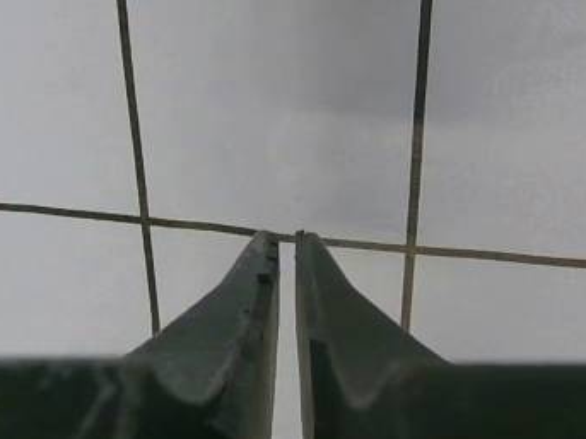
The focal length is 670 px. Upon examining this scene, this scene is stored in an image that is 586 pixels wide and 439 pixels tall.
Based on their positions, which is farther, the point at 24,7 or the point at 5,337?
the point at 5,337

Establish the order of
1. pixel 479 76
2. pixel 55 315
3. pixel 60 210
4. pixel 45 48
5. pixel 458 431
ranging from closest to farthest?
pixel 458 431 → pixel 479 76 → pixel 45 48 → pixel 60 210 → pixel 55 315

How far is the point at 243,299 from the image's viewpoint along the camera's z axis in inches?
4.02

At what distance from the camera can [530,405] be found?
0.033m

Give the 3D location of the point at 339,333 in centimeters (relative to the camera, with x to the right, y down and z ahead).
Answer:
(0.6, 1.5, 8.9)

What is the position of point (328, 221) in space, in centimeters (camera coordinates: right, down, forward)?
(1.0, 0.0, 19.2)

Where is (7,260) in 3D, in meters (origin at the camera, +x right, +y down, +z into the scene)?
(-0.097, 0.014, 0.227)

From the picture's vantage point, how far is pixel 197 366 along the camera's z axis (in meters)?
0.076

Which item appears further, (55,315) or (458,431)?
(55,315)

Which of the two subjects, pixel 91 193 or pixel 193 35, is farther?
pixel 91 193

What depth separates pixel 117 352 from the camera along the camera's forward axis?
0.797 ft

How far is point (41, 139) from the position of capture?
0.204 meters

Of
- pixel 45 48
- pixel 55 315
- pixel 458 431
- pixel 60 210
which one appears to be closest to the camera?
pixel 458 431

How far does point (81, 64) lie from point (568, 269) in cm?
15.0

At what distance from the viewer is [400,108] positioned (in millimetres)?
178

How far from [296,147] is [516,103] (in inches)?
2.37

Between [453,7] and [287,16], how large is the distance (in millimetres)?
43

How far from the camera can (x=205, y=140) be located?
0.191m

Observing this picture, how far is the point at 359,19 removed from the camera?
0.560ft

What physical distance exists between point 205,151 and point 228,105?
1.6 centimetres

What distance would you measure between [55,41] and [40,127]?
2.7 centimetres

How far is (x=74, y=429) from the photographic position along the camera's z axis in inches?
1.28

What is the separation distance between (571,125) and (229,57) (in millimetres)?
92
